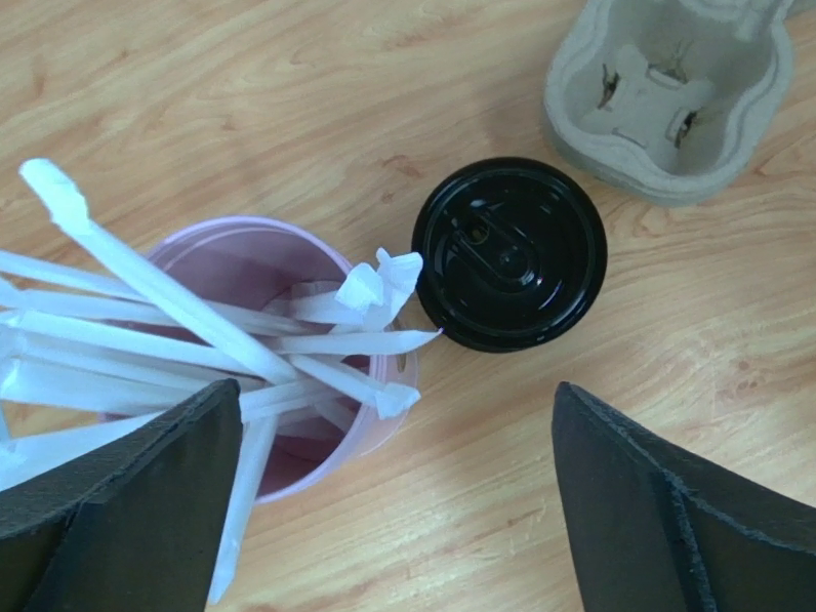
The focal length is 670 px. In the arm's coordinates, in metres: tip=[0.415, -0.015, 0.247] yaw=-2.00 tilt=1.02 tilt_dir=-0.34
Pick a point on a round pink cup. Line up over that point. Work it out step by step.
Round pink cup: pixel (237, 258)
Spot straight below the gripper: (418, 407)
Error right in the image ≈ -0.087 m
Error up in the image ≈ 0.063 m
Image right, in the arm's axes = (cos(yaw), sin(yaw)) = (cos(-2.00), sin(-2.00)) = (-0.416, -0.909)
Image up, in the arm's axes = (-sin(yaw), cos(yaw)) = (0.909, -0.416)
Move = error right * image right + error up * image up = -0.087 * (-0.416, -0.909) + 0.063 * (0.909, -0.416) = (0.093, 0.053) m
Goal = tip + move = (0.415, -0.015) + (0.093, 0.053) = (0.508, 0.038) m
Distance to move = sqrt(0.093^2 + 0.053^2) = 0.107 m
Lined up already (within 0.02 m)? 0.107 >= 0.02, so no
